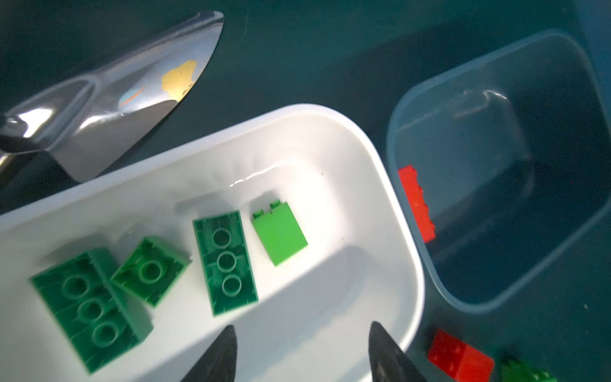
Suppose an object were set at the exact midpoint of the small green lego at x=277, y=226 and the green brick at x=105, y=322. Would it show up right of the small green lego at x=277, y=226 in the image?
No.
With scissors working up from the picture's bottom, which of the green brick at x=105, y=322 or the small green lego at x=277, y=226 do they reach first?
The green brick.
Where should a text box go to avoid covering the green brick at x=105, y=322, left or right?
Right.
